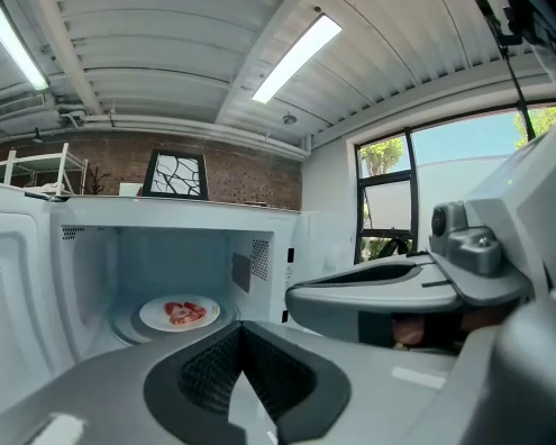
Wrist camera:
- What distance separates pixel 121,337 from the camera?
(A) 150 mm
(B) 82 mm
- A
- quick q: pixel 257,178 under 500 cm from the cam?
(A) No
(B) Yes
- B
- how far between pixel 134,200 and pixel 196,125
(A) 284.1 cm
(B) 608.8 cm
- A
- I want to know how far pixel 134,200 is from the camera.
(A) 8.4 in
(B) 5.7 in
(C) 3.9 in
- B
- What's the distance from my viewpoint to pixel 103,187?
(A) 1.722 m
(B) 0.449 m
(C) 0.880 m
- A
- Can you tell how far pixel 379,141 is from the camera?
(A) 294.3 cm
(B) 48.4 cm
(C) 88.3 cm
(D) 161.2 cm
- A
